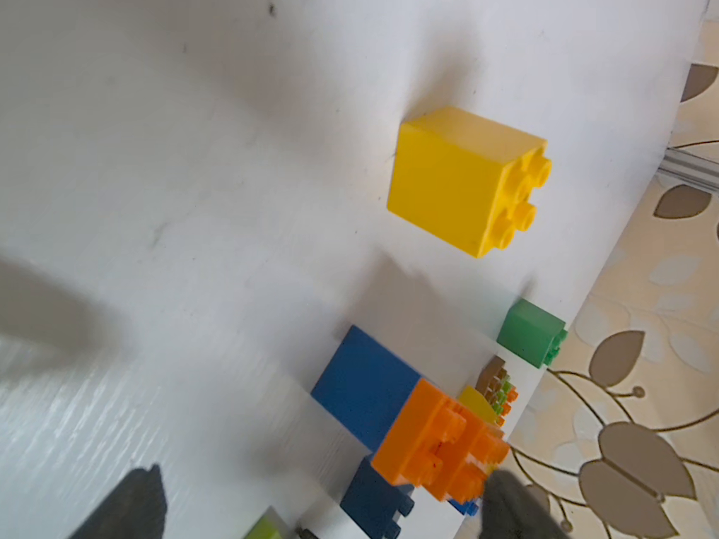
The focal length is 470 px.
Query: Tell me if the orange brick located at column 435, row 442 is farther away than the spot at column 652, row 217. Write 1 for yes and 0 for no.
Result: 0
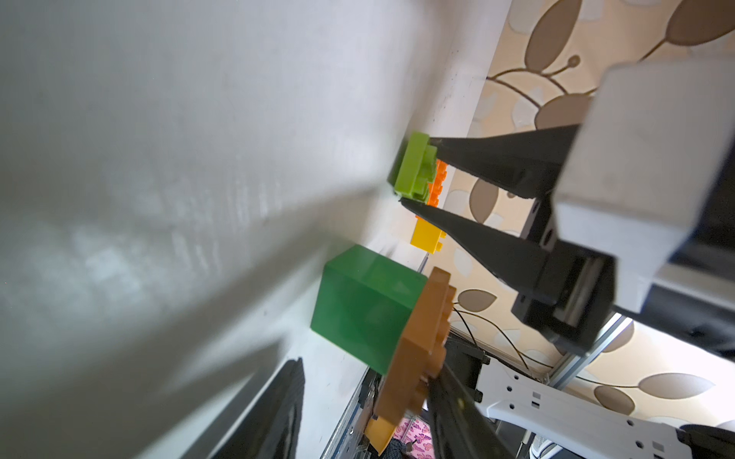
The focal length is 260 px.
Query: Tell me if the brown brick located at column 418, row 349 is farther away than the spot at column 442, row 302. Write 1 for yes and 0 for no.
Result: 0
